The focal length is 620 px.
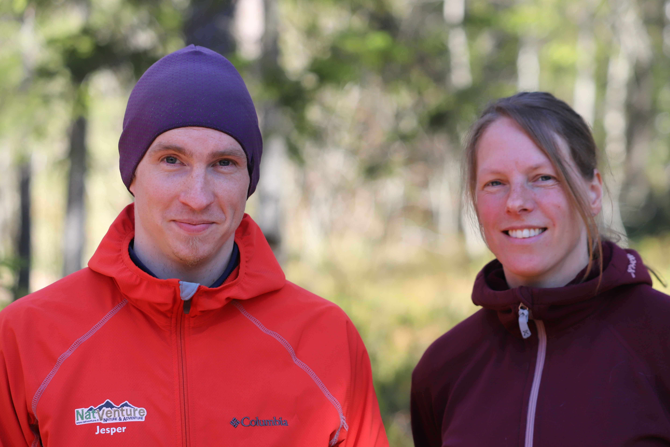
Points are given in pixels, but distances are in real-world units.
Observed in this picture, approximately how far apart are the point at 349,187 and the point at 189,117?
819 inches

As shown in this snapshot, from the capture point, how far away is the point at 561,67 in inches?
942

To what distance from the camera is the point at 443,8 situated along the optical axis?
2205 cm

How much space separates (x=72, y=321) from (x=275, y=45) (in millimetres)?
5710

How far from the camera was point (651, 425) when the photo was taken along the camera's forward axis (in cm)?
219

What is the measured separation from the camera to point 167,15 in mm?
8860

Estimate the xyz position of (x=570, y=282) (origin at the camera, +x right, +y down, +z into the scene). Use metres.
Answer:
(1.01, 0.25, 2.66)

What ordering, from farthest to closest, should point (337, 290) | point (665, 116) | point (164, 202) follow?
point (665, 116)
point (337, 290)
point (164, 202)

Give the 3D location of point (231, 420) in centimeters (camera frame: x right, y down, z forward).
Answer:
(-36, 68, 215)

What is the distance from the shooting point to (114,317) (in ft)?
7.31

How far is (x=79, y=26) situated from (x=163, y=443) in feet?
28.4

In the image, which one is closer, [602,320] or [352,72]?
[602,320]

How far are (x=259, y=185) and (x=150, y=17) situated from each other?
9.01ft

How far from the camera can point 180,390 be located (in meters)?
2.14

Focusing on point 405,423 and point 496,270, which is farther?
point 405,423

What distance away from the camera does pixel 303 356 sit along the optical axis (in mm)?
2350

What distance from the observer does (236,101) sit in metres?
2.38

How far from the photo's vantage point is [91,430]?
2.04 metres

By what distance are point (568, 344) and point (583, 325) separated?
10cm

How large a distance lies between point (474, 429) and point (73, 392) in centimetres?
154

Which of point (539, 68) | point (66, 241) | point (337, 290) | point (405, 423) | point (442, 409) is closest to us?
point (442, 409)

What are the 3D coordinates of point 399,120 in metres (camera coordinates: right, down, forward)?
(1.78, -2.83, 17.13)

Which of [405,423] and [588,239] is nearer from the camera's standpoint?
[588,239]
